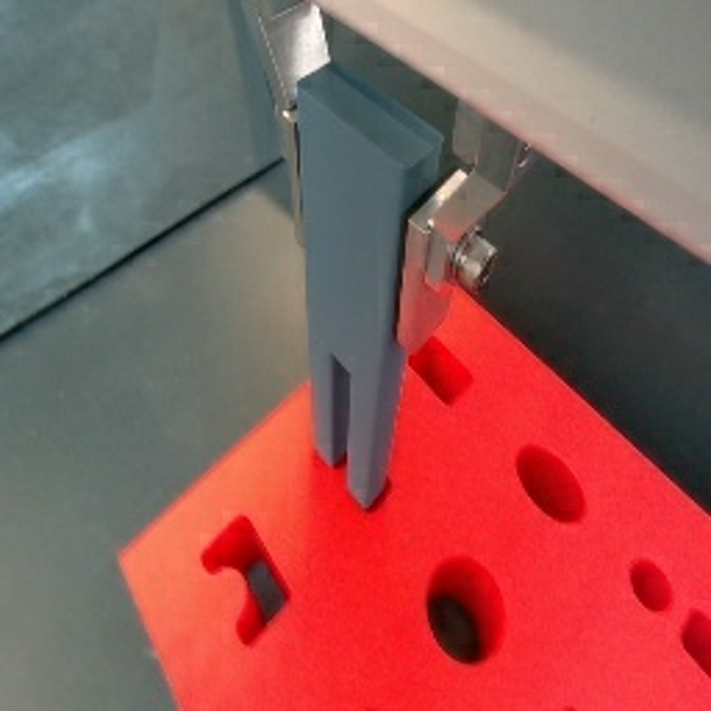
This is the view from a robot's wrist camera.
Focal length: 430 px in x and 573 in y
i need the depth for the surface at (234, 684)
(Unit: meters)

about 0.183 meters

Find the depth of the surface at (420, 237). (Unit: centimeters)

about 10.7 centimeters

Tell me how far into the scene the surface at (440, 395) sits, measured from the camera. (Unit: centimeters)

about 28.9 centimeters

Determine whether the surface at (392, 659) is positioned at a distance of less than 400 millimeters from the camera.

yes

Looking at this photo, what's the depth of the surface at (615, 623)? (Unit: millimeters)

about 192 millimeters

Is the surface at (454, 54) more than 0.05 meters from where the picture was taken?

yes

